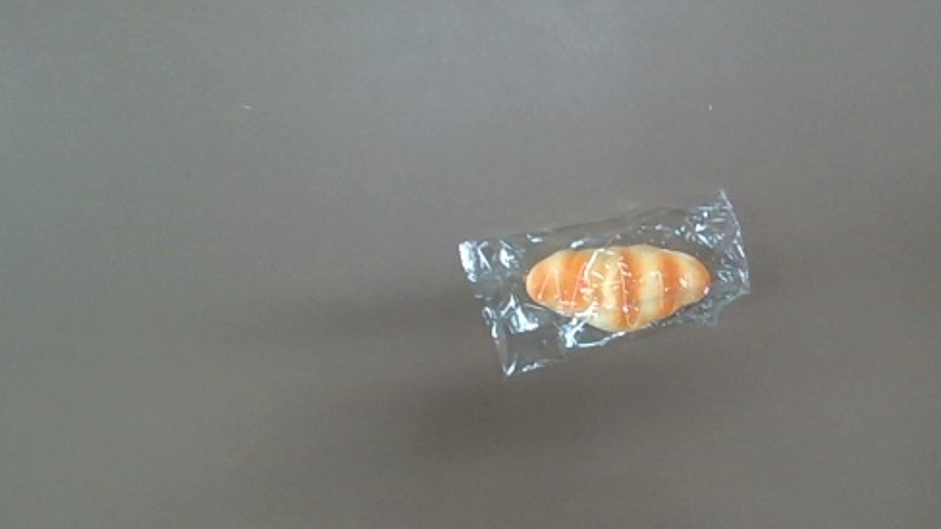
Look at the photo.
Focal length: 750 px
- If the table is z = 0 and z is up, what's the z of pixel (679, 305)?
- 2.0 cm
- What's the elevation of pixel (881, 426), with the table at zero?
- 0.0 cm
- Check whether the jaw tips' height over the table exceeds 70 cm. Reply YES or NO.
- NO
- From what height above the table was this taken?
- 55.7 cm
